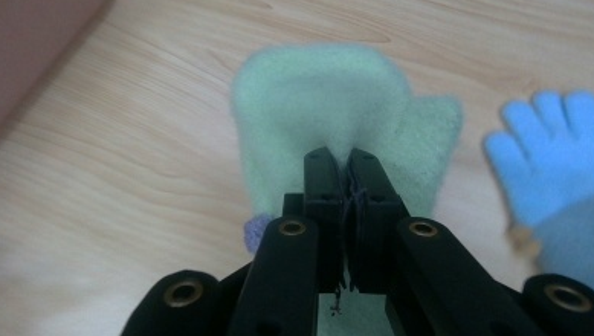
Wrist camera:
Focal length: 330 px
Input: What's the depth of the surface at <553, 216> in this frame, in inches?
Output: 7.2 inches
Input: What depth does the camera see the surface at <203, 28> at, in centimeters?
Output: 26.0 centimeters
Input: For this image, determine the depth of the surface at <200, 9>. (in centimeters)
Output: 26.7 centimeters
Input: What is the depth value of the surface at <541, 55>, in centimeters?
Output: 23.2 centimeters
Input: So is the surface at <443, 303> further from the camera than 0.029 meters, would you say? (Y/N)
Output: Y
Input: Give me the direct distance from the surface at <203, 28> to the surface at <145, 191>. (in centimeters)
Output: 13.5 centimeters
